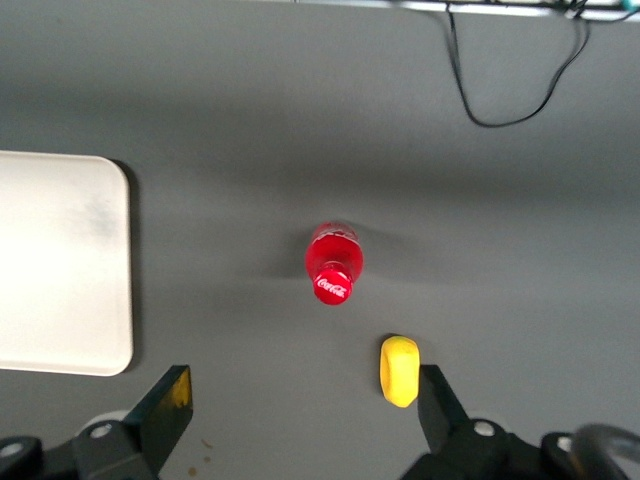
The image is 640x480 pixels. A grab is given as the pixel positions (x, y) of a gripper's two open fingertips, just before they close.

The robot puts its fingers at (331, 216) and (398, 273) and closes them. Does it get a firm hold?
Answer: No

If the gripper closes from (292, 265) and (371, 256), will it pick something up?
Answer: Yes

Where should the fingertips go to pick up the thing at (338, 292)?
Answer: [[301, 267], [365, 268]]

